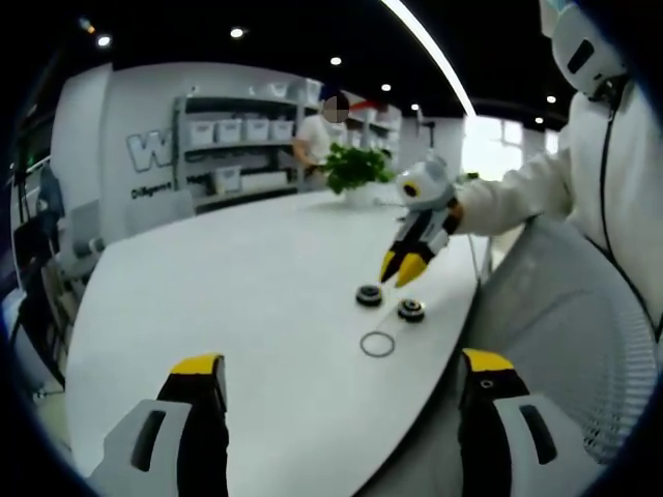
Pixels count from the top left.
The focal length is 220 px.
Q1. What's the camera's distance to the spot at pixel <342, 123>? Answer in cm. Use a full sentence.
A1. The spot at pixel <342, 123> sits 163.9 cm from the camera.

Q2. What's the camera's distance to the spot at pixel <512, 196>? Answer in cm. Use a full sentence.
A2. The spot at pixel <512, 196> sits 28.2 cm from the camera.

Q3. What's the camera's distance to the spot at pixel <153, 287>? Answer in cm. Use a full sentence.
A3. The spot at pixel <153, 287> sits 34.9 cm from the camera.

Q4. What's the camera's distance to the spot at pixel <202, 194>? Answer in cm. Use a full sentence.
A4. The spot at pixel <202, 194> sits 226.4 cm from the camera.

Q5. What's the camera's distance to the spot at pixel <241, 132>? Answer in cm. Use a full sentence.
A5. The spot at pixel <241, 132> sits 195.4 cm from the camera.

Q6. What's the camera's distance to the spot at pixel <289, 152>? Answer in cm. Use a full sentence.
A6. The spot at pixel <289, 152> sits 294.4 cm from the camera.

